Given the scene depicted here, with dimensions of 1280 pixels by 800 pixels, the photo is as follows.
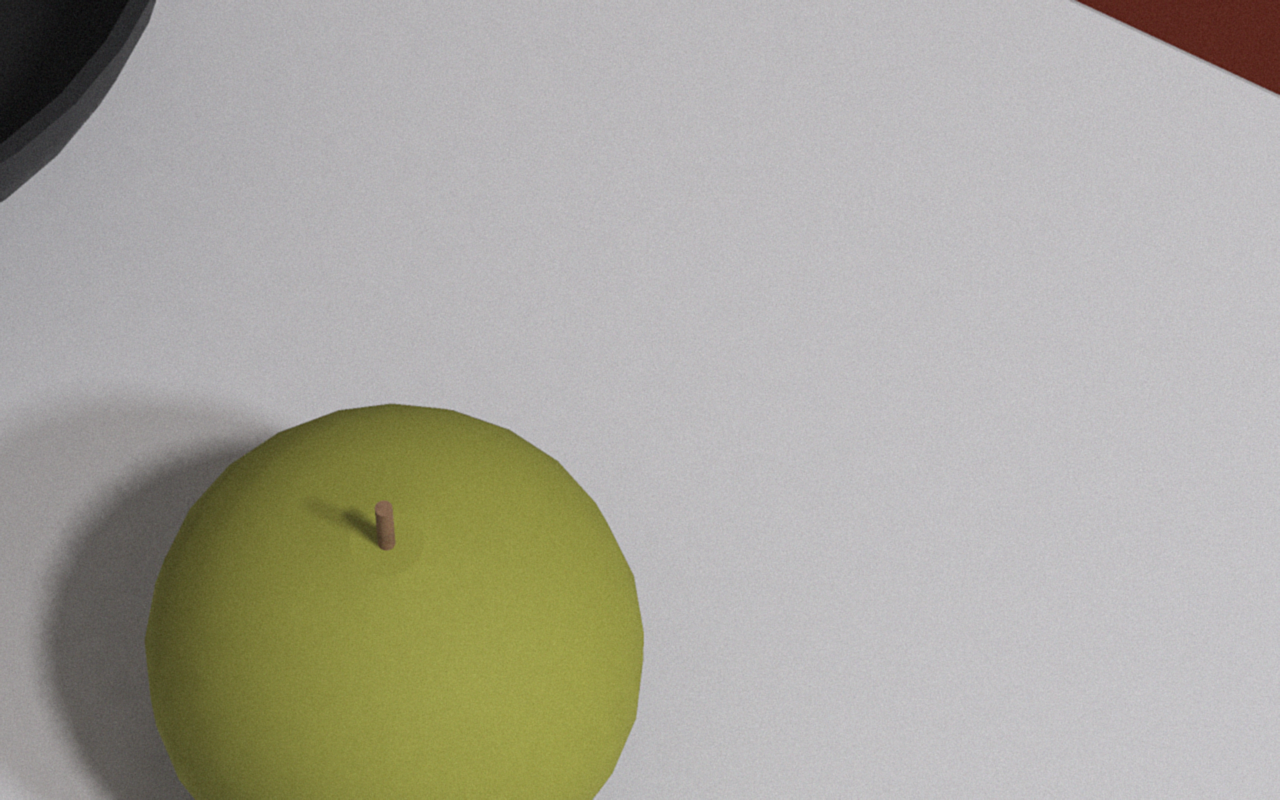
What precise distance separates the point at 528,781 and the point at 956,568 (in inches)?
4.00

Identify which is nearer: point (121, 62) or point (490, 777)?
point (490, 777)

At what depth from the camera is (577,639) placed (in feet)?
1.94

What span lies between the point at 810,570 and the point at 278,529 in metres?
0.11

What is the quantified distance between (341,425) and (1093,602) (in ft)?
0.43

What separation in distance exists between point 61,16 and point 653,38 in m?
0.10

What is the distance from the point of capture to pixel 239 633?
58.5 cm

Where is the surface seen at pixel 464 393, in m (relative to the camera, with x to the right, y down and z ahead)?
(-0.029, -0.001, 0.676)

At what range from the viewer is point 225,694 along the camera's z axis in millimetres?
586

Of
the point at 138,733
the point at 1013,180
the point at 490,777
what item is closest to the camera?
the point at 490,777

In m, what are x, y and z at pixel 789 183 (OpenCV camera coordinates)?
(0.025, -0.036, 0.697)

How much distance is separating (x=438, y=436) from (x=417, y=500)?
0.01 m

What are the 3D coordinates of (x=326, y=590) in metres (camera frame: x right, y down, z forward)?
(-0.044, 0.027, 0.582)

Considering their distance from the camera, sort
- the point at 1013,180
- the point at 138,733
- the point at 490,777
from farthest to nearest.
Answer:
the point at 1013,180
the point at 138,733
the point at 490,777

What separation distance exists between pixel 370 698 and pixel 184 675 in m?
0.03

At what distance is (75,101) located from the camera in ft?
2.11

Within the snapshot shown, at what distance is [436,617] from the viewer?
1.906 ft

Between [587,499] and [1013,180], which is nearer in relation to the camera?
[587,499]

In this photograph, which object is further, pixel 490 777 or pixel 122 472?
pixel 122 472

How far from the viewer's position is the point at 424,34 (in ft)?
2.33

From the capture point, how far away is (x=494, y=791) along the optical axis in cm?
58.7

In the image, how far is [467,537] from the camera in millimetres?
587

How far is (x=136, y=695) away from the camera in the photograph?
0.65 metres
